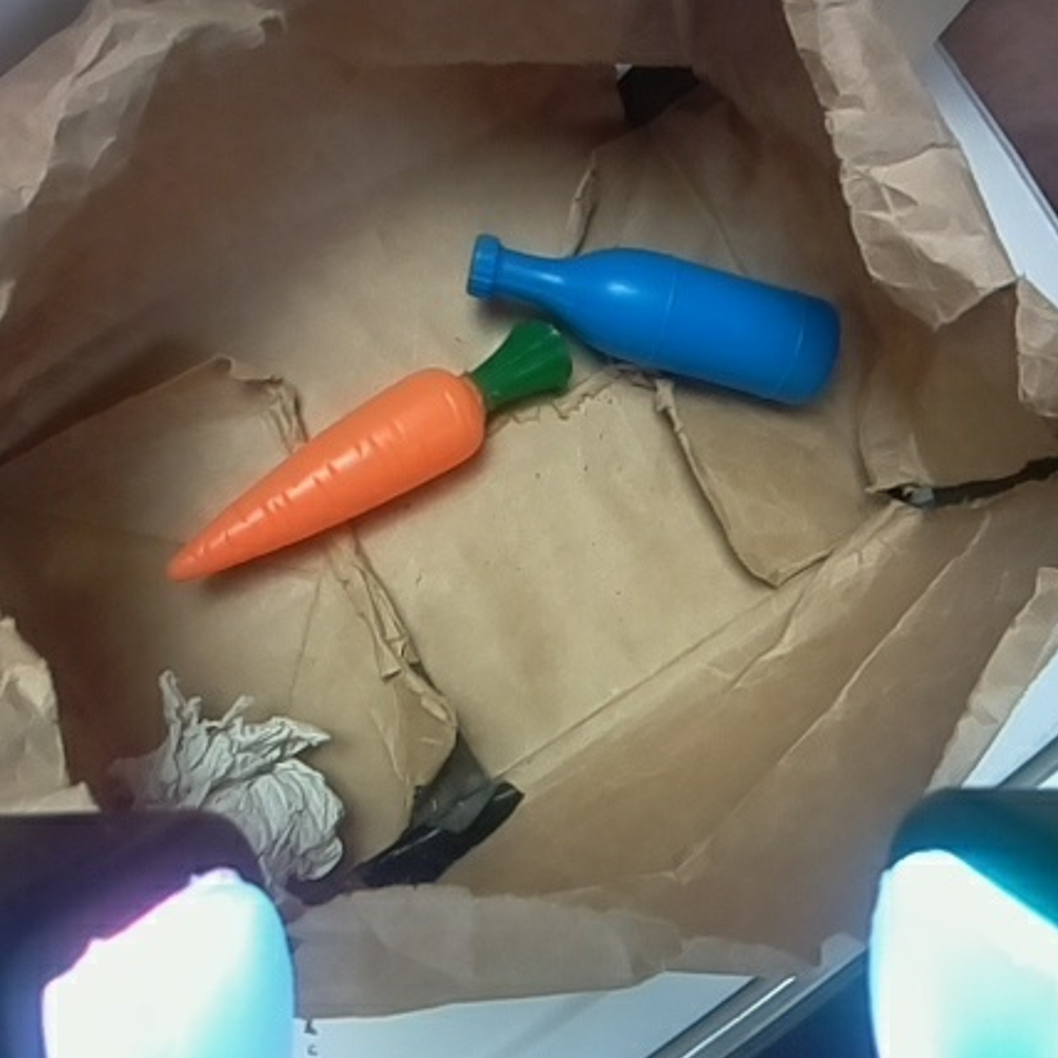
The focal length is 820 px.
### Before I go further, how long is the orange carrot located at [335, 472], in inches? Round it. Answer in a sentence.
Judging from the image, the orange carrot located at [335, 472] is about 5 inches long.

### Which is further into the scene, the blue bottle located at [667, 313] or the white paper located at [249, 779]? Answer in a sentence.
Between the white paper located at [249, 779] and the blue bottle located at [667, 313], the one that lies farther from the camera is the blue bottle.

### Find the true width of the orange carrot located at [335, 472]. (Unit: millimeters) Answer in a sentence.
In reality, the orange carrot located at [335, 472] is 26 millimeters wide.

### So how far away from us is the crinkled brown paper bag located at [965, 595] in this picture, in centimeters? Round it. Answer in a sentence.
The camera is separated from the crinkled brown paper bag located at [965, 595] by 17 centimeters.

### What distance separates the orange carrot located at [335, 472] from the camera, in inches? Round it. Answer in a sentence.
Looking through the camera, the orange carrot located at [335, 472] is about 9 inches away.

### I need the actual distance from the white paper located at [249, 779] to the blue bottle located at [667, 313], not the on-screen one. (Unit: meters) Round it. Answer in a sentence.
Between the white paper located at [249, 779] and the blue bottle located at [667, 313], the distance is 0.17 meters.

